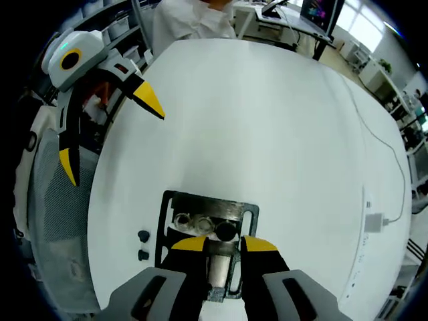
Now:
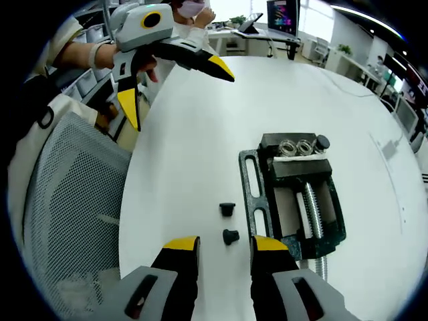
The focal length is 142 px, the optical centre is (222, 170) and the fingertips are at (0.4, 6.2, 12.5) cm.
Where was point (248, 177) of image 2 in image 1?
[164, 217]
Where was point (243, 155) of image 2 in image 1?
[168, 195]
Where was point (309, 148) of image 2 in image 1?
[210, 227]
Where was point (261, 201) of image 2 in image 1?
[167, 240]
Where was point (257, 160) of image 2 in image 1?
[173, 209]
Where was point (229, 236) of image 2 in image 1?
[139, 256]
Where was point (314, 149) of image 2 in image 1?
[215, 231]
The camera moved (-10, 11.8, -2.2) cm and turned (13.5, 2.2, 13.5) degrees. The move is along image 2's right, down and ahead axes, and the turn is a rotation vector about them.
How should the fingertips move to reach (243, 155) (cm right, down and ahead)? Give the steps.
Same point in image 1: (168, 195)
Lens distortion: small
Corrected for the turn = (168, 195) rotated by (-13.5, -2.2, -13.5) degrees = (169, 246)
Shift in y = 246 − 155 = 91 px
Pixels from centre = 246 − 170 = 76 px
Depth = (focal length × move down − pixels from centre × move ahead) / shift = (142 × 11.8 − 76 × (-2.2)) / 91 = (1675.6 − (-167.2)) / 91 = 1842.8 / 91 = 20.3 cm
Right of the camera = (x − centre x) × depth / focal length = (243 − 222) × 20.3 / 142 = 3.0 cm
Down from the camera = (y − centre y) × depth / focal length = (155 − 170) × 20.3 / 142 = -2.1 cm
Offset = (right, down, depth) − fingertips = (3.0, -2.1, 20.3) − (0.4, 6.2, 12.5) = (2.6, -8.3, 7.8) cm
Between the fingers? no
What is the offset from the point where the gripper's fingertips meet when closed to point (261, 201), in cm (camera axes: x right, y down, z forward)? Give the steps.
Same point in image 1: (167, 240)
Lens distortion: too large to triangulate
Depth by eye ≈ 16.1 cm
Right of the camera ≈ 4.6 cm
Down from the camera ≈ 3.7 cm
Offset = (right, down, depth) − fingertips = (4.6, 3.7, 16.1) − (0.4, 6.2, 12.5) = (4.2, -2.5, 3.6) cm
Between the fingers? no
